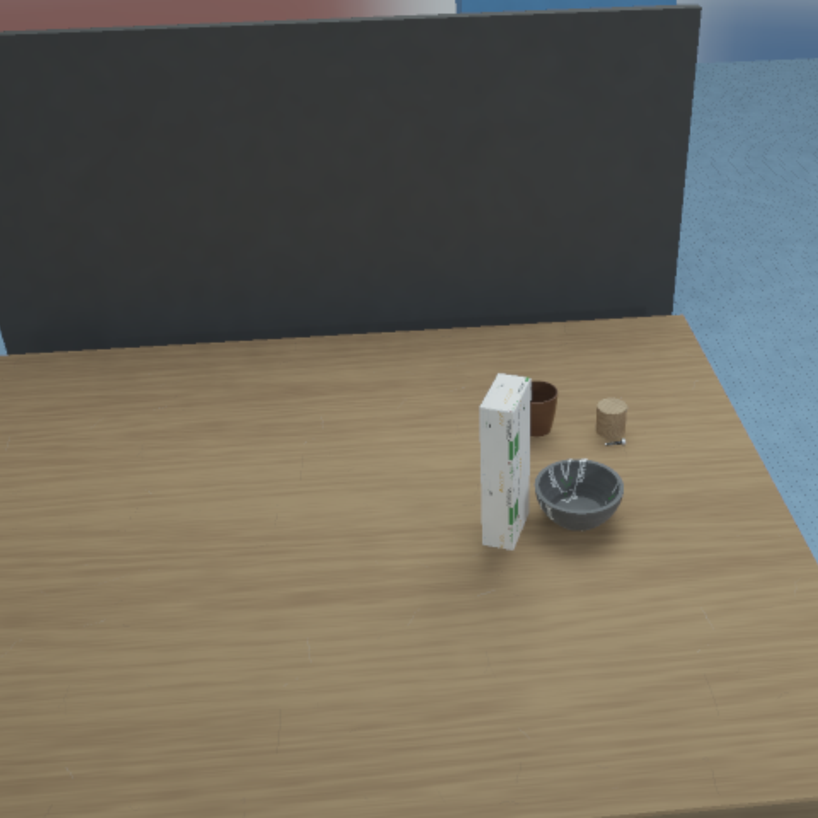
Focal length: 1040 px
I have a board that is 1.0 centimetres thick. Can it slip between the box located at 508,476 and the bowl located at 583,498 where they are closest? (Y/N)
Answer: N
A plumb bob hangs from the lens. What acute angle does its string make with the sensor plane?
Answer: 33°
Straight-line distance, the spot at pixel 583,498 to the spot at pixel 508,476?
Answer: 14.1 centimetres
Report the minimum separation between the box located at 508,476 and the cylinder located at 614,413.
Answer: 16.3 centimetres
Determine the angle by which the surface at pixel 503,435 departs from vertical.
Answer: 0°
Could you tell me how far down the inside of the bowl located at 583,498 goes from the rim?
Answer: 3.5 centimetres
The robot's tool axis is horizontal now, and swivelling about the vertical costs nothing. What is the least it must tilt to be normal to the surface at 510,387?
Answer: 90°
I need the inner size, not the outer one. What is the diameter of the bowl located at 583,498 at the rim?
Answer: 8.3 centimetres
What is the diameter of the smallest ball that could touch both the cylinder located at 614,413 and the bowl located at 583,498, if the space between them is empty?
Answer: 10.1 centimetres
